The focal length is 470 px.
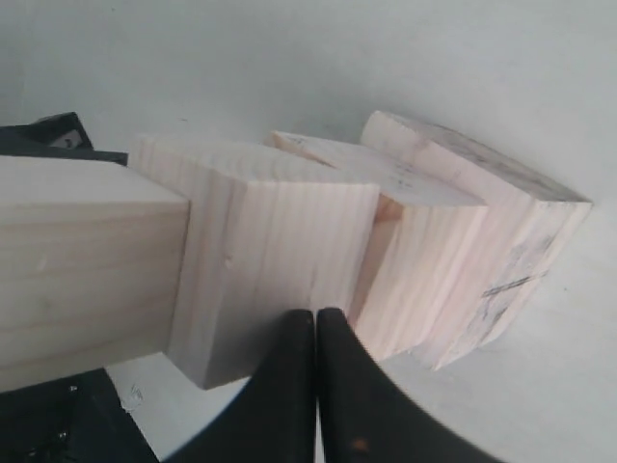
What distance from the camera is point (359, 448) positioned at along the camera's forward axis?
63 mm

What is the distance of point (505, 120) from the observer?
0.245 meters

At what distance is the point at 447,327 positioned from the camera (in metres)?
0.185

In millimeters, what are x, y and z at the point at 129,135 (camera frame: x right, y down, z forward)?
(-188, -83, 508)

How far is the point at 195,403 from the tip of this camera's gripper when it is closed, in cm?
35.6

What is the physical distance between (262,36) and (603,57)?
23.4 centimetres

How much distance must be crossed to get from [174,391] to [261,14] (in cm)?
34.4

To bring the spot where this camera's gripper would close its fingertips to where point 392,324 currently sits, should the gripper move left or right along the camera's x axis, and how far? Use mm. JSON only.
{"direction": "right", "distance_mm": 27}

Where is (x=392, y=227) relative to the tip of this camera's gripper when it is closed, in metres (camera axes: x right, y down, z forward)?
(0.022, -0.030, 0.009)

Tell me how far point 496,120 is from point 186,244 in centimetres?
19.6

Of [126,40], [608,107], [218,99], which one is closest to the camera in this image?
[608,107]

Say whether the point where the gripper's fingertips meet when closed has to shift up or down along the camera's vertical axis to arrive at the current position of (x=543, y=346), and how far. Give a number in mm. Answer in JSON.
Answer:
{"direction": "down", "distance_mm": 32}

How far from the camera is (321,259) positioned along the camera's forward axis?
0.121 metres

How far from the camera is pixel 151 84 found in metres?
0.475

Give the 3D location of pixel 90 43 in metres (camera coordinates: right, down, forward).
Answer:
(-0.256, -0.200, 0.567)

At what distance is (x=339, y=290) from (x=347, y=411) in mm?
59

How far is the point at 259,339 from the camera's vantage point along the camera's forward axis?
0.379 ft

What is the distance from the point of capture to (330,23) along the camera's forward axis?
0.321 metres

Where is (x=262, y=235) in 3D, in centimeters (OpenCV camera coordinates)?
(-1.0, 0.5, 10.4)

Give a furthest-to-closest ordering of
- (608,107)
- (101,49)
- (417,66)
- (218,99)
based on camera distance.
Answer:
1. (101,49)
2. (218,99)
3. (417,66)
4. (608,107)

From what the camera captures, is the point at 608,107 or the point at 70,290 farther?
the point at 608,107

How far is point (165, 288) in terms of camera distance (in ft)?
0.357

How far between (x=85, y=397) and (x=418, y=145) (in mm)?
490

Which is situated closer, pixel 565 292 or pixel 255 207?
pixel 255 207

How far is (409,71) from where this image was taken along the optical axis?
0.923ft

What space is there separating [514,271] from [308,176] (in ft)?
0.366

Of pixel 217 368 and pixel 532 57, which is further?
pixel 532 57
